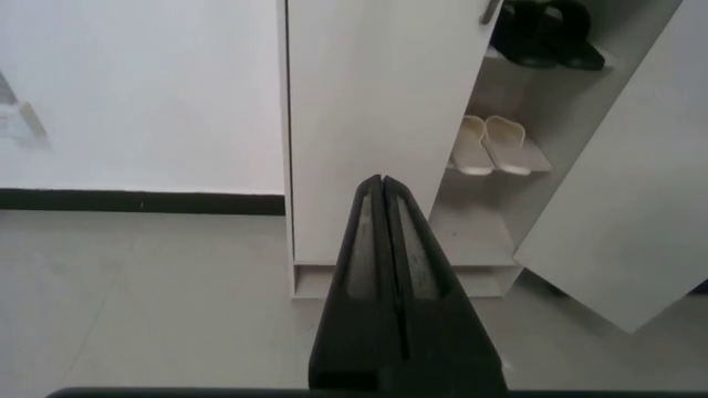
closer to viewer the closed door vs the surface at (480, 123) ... the closed door
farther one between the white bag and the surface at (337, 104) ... can't see any white bag
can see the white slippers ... true
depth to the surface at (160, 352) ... 74.0 centimeters
